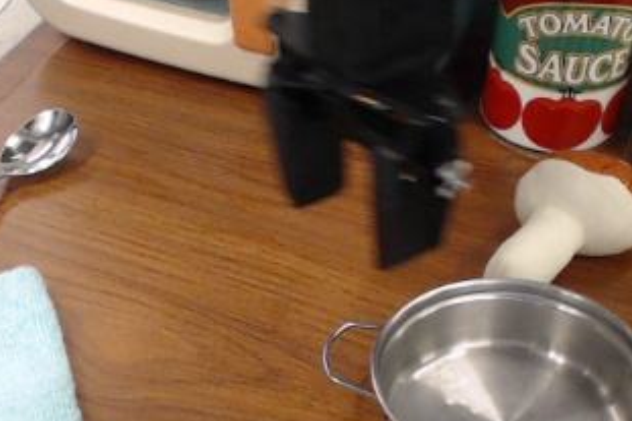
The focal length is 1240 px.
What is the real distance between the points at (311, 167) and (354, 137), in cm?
4.1
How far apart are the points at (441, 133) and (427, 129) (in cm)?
1.0
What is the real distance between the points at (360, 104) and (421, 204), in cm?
4.2
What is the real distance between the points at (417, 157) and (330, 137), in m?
0.074
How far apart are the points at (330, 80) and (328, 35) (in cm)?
1.5
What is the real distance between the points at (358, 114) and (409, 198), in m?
0.040
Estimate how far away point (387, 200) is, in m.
0.409
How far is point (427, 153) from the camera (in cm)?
40.1
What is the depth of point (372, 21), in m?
0.395
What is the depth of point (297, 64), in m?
0.445
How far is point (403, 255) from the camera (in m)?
0.432
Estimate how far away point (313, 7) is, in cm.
40.6
